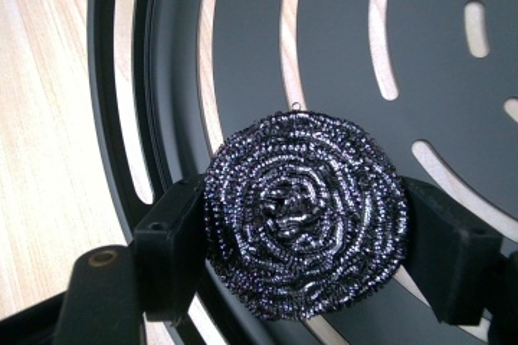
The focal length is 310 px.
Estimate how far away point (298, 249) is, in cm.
6.8
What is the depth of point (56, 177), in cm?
15.5
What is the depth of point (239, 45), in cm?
14.5
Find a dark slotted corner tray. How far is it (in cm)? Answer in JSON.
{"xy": [458, 86], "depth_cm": 12.9}
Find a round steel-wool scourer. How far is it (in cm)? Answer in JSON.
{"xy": [305, 200], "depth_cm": 7.0}
